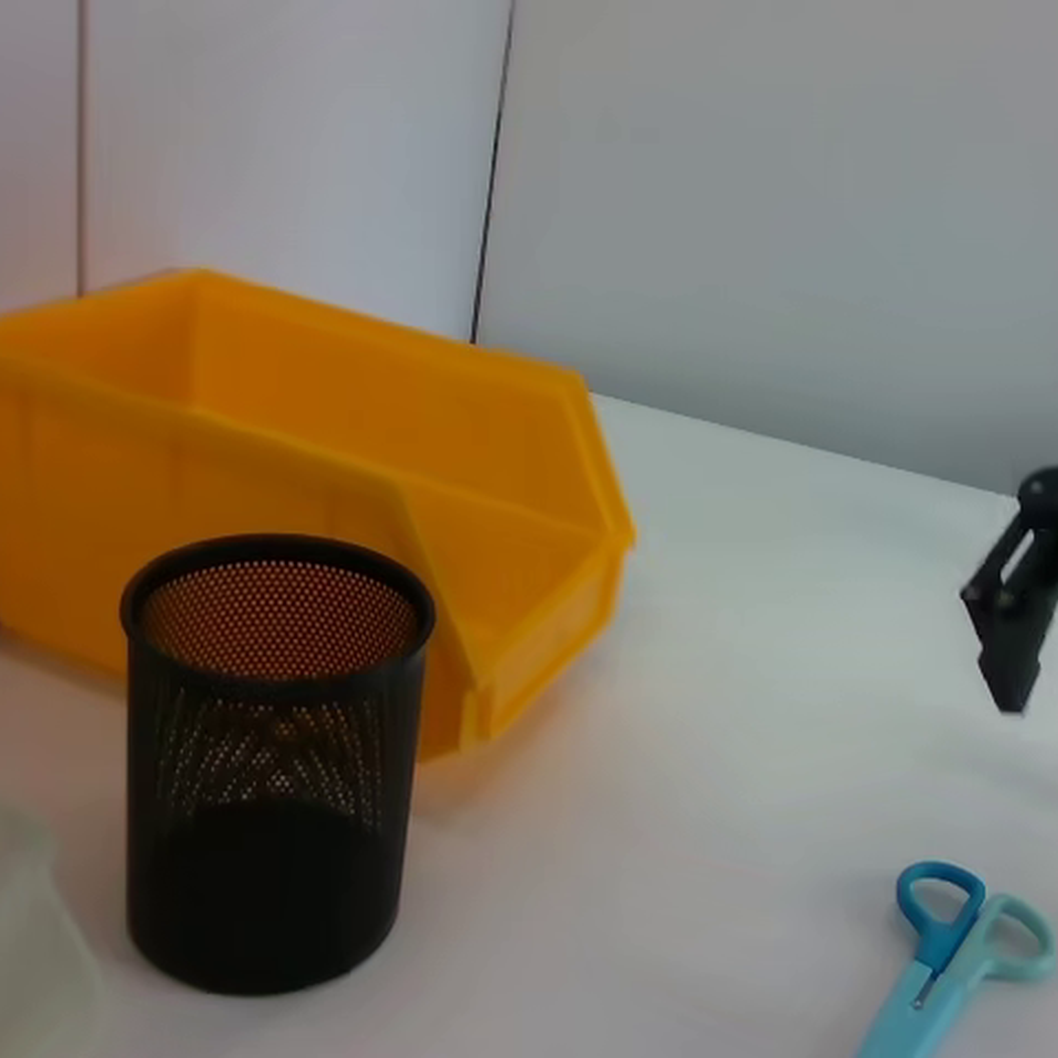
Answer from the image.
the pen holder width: 75 mm.
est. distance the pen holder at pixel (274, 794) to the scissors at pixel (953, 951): 218 mm.
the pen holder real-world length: 128 mm.
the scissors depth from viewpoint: 424 mm.
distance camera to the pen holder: 347 mm.
